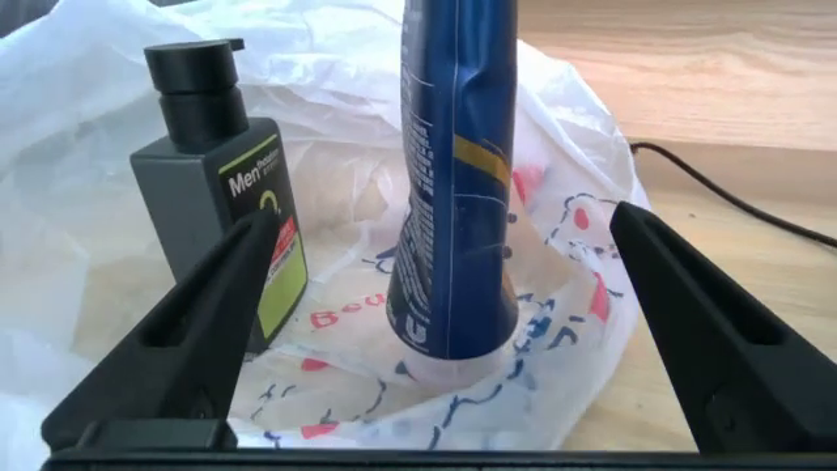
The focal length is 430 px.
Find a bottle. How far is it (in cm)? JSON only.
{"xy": [211, 170], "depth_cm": 16.5}
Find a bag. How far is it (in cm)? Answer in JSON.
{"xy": [327, 393], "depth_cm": 19.3}
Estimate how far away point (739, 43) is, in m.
0.390
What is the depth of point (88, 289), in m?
0.227
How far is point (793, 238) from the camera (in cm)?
28.3
